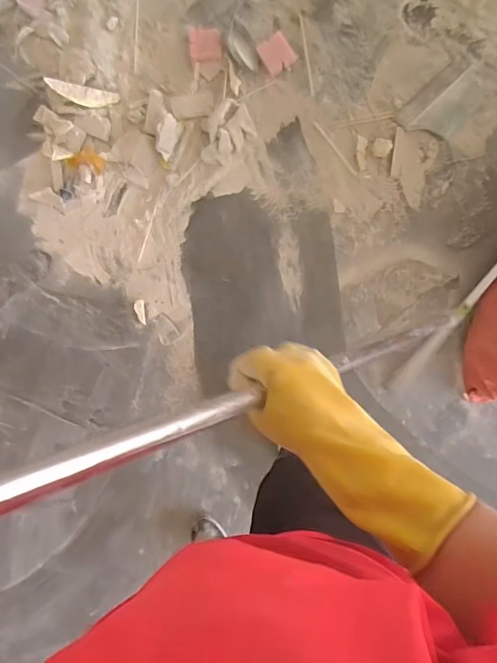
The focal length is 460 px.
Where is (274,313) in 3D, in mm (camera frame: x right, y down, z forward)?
(64, -43, 1139)

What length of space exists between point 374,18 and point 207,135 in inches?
17.90

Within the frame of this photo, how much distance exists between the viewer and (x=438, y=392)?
3.605 feet

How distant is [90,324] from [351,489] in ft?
3.15

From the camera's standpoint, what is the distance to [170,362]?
1171 mm

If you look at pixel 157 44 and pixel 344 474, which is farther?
pixel 157 44

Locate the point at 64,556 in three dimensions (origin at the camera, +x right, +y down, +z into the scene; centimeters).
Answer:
(-49.1, 60.1, 123.4)

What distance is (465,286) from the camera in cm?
106.8

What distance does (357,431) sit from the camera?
0.38 meters

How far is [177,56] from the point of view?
1090mm

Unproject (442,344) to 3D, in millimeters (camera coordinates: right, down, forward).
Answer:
(449, 31, 1073)

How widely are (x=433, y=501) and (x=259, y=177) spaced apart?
3.029 ft

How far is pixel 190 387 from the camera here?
1162 mm

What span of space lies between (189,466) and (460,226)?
0.88 meters

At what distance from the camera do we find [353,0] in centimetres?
103.8

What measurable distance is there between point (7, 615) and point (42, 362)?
70.7cm

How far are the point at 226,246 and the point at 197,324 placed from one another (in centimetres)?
20.5

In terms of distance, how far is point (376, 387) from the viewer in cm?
111.8

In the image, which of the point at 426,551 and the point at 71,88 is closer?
the point at 426,551

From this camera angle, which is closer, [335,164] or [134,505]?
[335,164]

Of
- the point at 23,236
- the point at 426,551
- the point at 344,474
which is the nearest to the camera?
the point at 426,551

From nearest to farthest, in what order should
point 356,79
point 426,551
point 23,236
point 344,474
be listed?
point 426,551, point 344,474, point 356,79, point 23,236

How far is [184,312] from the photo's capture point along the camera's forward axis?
45.27 inches
